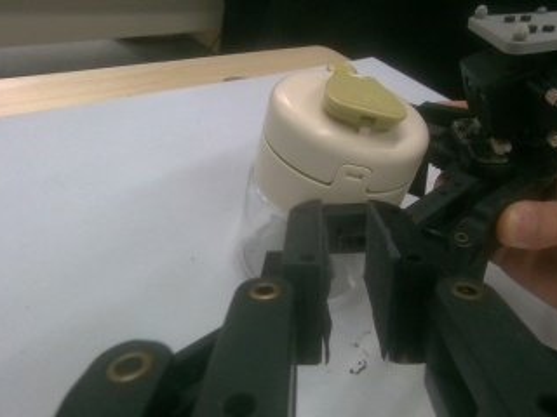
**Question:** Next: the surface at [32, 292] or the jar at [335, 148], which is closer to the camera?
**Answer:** the jar at [335, 148]

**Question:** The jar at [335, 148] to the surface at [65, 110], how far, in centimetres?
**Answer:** 27.4 centimetres

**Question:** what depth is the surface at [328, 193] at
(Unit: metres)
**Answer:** 0.161 metres

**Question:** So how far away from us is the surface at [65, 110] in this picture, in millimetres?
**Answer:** 329 millimetres

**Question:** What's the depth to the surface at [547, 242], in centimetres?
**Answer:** 14.6 centimetres

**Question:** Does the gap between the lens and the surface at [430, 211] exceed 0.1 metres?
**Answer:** yep

